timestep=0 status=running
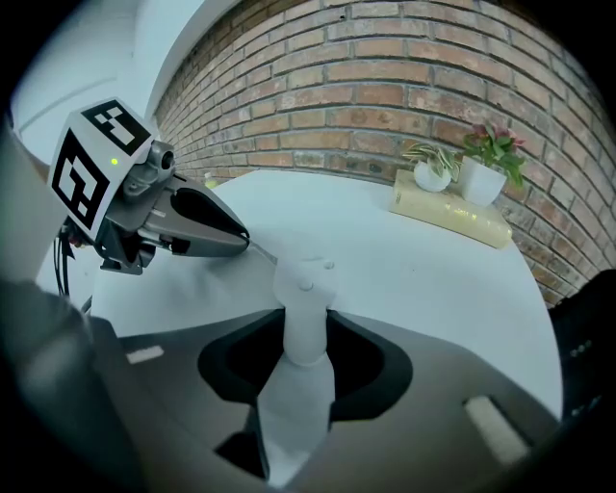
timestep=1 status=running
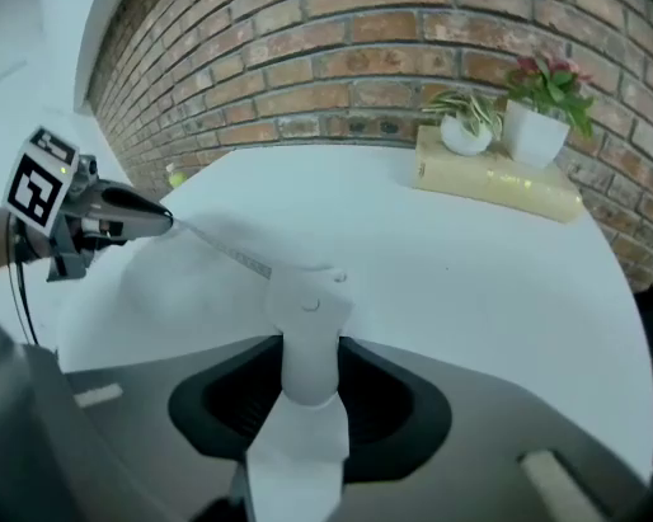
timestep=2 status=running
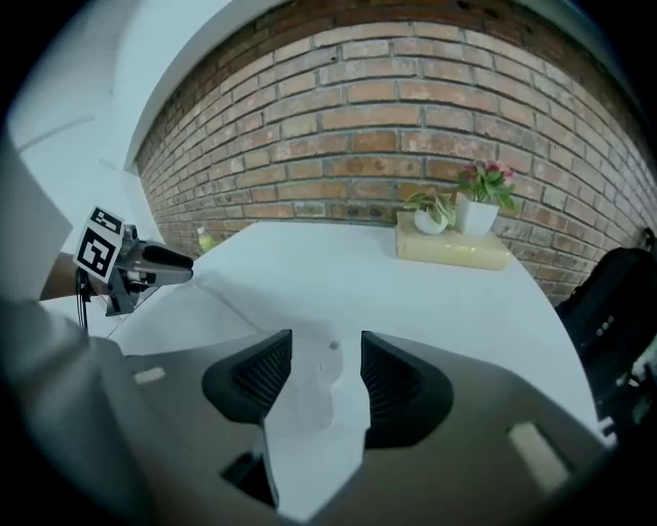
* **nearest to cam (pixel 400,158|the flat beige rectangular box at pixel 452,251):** the flat beige rectangular box at pixel 452,251
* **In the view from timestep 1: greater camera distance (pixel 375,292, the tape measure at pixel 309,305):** pixel 375,292
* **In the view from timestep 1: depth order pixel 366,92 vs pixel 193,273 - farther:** pixel 366,92
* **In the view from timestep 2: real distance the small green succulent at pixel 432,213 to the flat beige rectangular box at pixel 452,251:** 7.9 cm
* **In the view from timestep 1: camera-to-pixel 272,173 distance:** 31.2 cm
